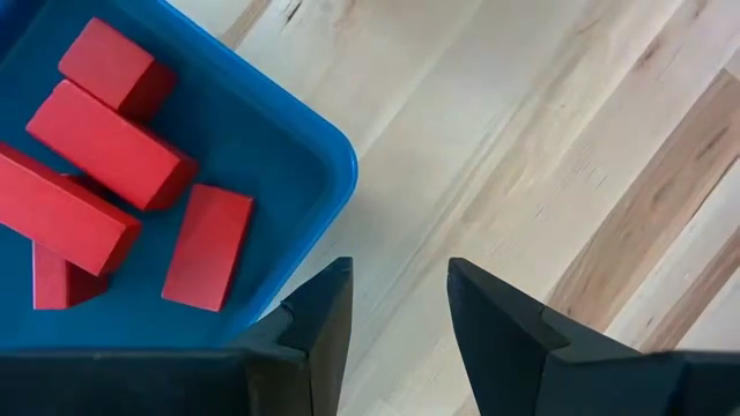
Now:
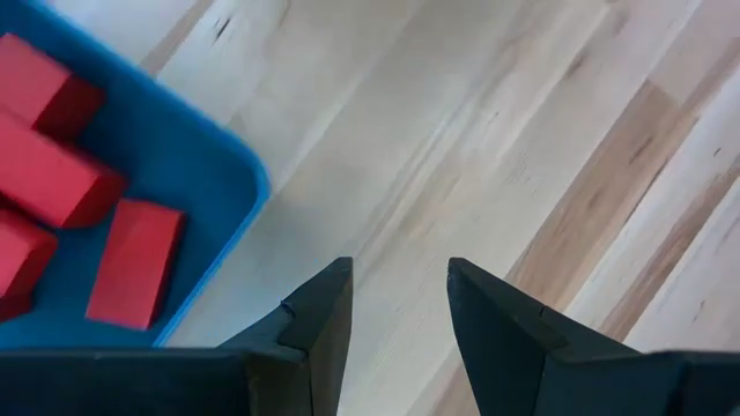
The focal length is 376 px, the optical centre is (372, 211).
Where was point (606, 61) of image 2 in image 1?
[680, 50]
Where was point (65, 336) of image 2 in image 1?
[138, 316]
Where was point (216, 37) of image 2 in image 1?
[287, 20]
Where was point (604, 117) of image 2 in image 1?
[674, 108]
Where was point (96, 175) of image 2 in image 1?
[177, 159]
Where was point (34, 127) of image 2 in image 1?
[116, 111]
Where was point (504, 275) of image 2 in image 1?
[566, 267]
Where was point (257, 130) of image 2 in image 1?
[325, 116]
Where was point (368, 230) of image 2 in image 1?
[432, 219]
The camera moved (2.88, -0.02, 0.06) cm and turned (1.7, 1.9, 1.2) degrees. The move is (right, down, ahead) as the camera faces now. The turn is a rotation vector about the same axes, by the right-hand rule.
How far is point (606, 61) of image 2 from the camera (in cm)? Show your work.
Same point in image 1: (680, 50)
Lens distortion: small
Corrected for the turn = (680, 50) rotated by (-1.7, -1.9, -1.2) degrees = (653, 61)
Shift in x = 653 - 606 = 47 px
Pixels from centre = 653 - 372 = 281 px
Depth = (focal length * move right - pixels from centre * move ahead) / shift = (376 * 2.88 - 281 * 0.06) / 47 = (1082.88 - 16.86) / 47 = 1066.02 / 47 = 22.7 cm
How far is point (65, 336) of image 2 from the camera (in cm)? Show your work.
Same point in image 1: (138, 316)
Lens distortion: small
Corrected for the turn = (138, 316) rotated by (-1.7, -1.9, -1.2) degrees = (121, 336)
Shift in x = 121 - 65 = 56 px
Pixels from centre = 121 - 372 = -251 px
Depth = (focal length * move right - pixels from centre * move ahead) / shift = (376 * 2.88 - (-251) * 0.06) / 56 = (1082.88 - (-15.06)) / 56 = 1097.94 / 56 = 19.6 cm
